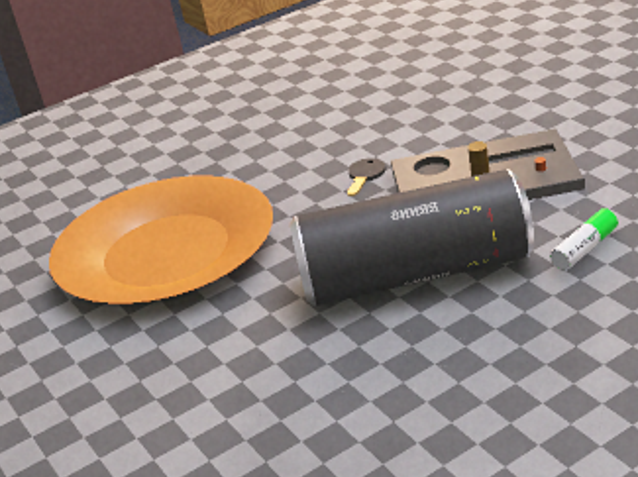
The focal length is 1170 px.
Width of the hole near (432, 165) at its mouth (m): 0.025
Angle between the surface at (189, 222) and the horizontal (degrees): 2
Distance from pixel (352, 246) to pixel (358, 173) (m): 0.153
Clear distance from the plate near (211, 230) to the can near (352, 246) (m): 0.030
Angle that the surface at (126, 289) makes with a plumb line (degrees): 71
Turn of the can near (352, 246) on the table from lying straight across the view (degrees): 8
